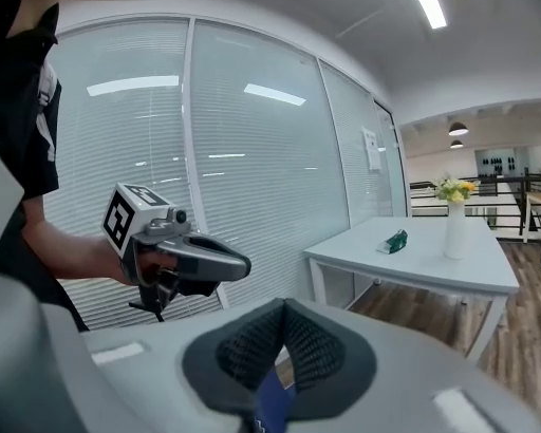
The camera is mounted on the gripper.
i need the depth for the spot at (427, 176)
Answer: About 261 cm
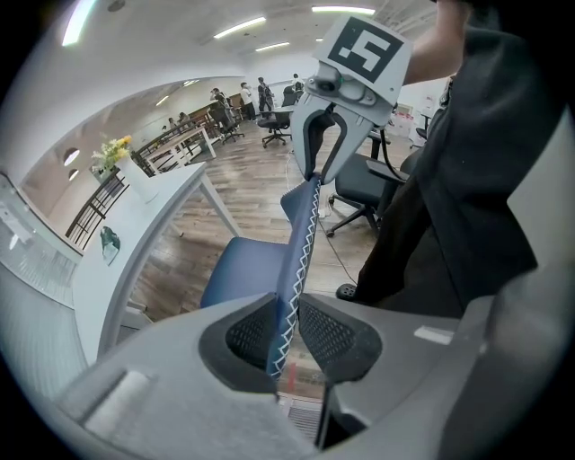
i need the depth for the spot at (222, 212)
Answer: About 80 cm
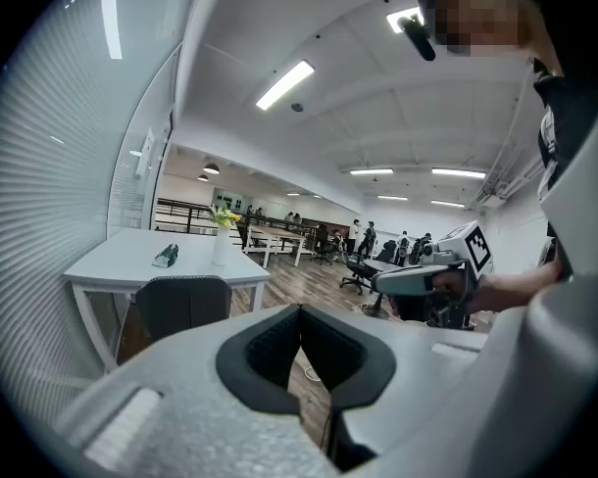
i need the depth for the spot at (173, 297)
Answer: About 44 cm
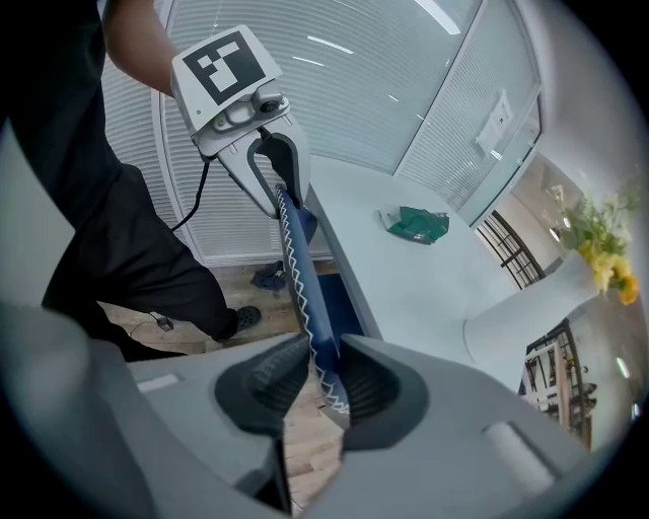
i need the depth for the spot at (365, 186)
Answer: About 49 cm
